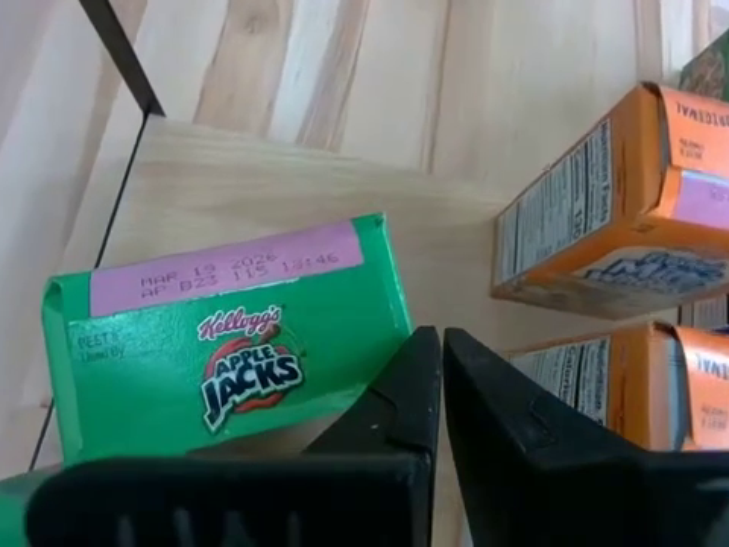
Check the photo: how much farther is pixel [723, 108] than pixel [189, 429]?
31 millimetres
Check the photo: how much farther is pixel [422, 198] than pixel [489, 377]?
[a] 170 millimetres
[b] 347 millimetres
[c] 495 millimetres
[d] 243 millimetres
[a] 170 millimetres
Check the photo: how much farther is pixel [450, 166] than pixel [693, 213]?
[a] 42 millimetres
[b] 178 millimetres
[c] 369 millimetres
[d] 86 millimetres
[b] 178 millimetres
Depth to pixel [447, 146], please.
[a] 307 millimetres
[b] 672 millimetres
[a] 307 millimetres
Roughly how far is pixel [422, 198] from pixel [489, 377] in the actual scene?
[a] 179 millimetres
[b] 85 millimetres
[a] 179 millimetres
Find the distance between pixel [723, 108] and pixel [189, 429].
[a] 73 millimetres
[b] 159 millimetres
[b] 159 millimetres
Measure pixel [447, 146] to pixel [450, 166], straight line.
14 millimetres
